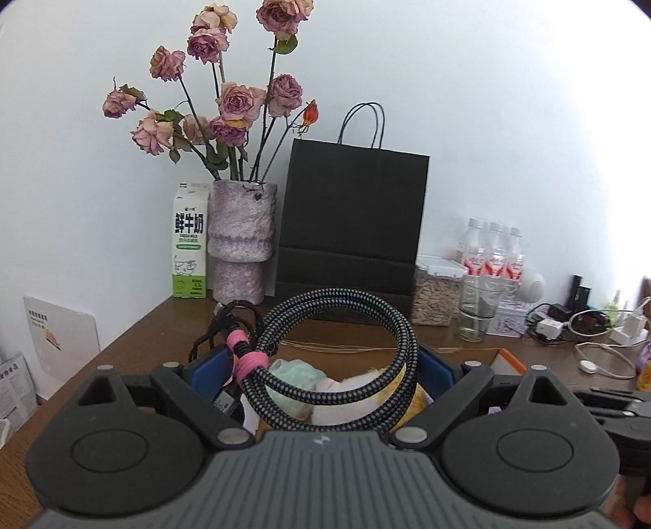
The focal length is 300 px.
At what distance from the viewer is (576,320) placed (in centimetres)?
61.0

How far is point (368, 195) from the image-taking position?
522 millimetres

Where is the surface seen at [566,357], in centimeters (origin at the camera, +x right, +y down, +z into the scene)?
(49.7, 17.4, 45.6)

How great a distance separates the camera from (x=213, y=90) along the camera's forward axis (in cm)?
56.2

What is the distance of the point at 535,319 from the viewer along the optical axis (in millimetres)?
622

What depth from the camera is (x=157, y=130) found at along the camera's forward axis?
1.267ft

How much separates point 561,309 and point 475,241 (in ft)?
1.16

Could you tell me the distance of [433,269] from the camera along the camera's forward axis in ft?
1.79

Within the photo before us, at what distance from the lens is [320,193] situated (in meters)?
0.53

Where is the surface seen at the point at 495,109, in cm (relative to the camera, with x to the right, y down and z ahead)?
(41.1, -38.8, 56.4)

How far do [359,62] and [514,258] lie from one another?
57.0 cm

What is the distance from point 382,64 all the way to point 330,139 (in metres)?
0.22

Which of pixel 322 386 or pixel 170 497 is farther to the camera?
pixel 322 386

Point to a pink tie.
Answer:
(248, 360)

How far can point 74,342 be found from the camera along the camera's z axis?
730mm

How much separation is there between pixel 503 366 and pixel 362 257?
1.009ft

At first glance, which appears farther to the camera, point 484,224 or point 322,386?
point 484,224

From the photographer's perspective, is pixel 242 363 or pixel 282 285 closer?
pixel 242 363
